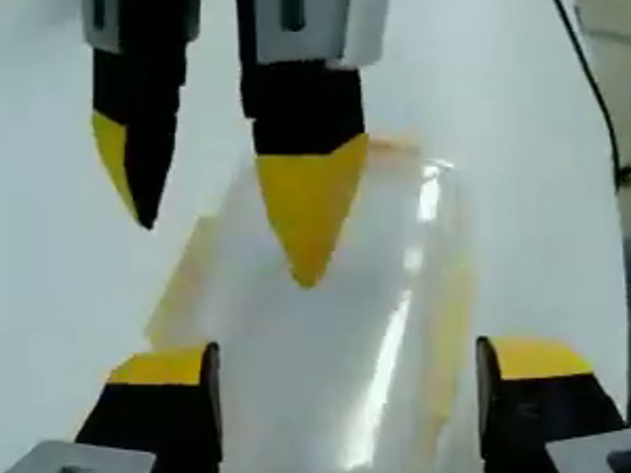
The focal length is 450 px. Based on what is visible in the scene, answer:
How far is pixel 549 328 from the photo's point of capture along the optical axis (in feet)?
0.72

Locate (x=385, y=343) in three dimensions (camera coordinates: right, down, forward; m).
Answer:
(0.035, 0.057, 0.231)

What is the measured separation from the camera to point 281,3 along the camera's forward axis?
89mm

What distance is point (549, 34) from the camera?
1.142 feet

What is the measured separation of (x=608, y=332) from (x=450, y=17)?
1.049ft

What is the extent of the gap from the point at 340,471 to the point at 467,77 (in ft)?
0.98

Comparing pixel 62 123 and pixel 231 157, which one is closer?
pixel 231 157

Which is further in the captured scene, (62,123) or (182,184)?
(62,123)

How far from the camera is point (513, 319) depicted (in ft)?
0.74

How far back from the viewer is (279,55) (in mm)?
95

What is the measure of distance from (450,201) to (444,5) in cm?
24.5

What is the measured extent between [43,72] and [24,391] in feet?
1.20

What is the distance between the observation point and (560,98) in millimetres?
304

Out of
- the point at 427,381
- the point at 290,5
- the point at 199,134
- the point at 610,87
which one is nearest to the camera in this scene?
the point at 290,5

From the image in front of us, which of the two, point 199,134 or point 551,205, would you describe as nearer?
point 551,205

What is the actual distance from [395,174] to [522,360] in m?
0.21

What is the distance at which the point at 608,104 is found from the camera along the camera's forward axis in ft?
4.08

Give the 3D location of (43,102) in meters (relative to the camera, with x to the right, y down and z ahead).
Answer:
(-0.287, -0.121, 0.390)

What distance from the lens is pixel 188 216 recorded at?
291mm

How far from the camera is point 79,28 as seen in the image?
1.541ft

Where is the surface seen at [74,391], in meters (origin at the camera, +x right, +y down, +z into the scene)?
(-0.143, 0.100, 0.231)

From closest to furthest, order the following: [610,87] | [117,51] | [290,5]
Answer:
[290,5], [117,51], [610,87]

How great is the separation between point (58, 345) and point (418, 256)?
0.759 ft
